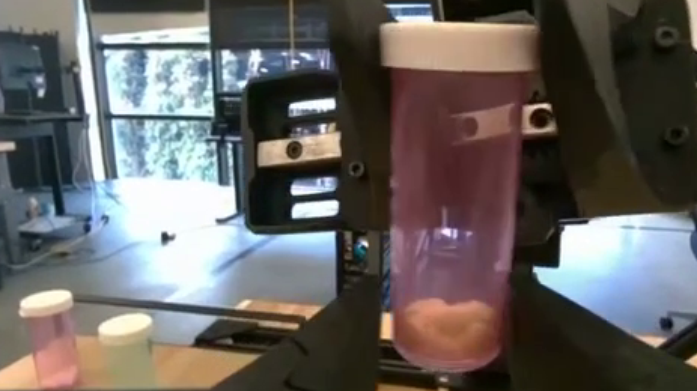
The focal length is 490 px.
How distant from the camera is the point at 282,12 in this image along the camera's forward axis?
4455 millimetres

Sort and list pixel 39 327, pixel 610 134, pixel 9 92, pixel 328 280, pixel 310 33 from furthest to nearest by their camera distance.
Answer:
1. pixel 310 33
2. pixel 9 92
3. pixel 328 280
4. pixel 39 327
5. pixel 610 134

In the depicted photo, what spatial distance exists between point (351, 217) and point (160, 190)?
542.2 cm

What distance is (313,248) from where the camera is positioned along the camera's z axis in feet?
11.704

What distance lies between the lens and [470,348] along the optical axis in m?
0.098

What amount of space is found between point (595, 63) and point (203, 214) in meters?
4.568

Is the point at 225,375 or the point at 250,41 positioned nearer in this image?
the point at 225,375

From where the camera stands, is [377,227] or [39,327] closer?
[377,227]

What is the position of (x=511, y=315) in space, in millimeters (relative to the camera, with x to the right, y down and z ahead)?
(32, 24, 93)

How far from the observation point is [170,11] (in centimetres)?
463.8

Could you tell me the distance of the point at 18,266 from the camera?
318.2 centimetres

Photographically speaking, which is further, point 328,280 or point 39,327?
point 328,280

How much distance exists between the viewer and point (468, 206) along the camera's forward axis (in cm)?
9.2

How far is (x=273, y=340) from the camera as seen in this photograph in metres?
0.671

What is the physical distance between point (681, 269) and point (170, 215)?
400.1cm

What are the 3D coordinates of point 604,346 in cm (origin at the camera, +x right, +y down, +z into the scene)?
(3.6, 2.2, 6.6)

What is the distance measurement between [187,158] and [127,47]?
114.7 cm

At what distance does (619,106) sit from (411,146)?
0.131ft

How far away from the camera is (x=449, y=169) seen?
91 mm

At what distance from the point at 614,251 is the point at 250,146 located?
12.143 ft

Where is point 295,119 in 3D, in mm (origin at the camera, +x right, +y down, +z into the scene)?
(-19, -28, 186)

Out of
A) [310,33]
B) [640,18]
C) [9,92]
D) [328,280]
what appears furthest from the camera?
[310,33]

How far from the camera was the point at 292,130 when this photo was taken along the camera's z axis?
7.38 inches
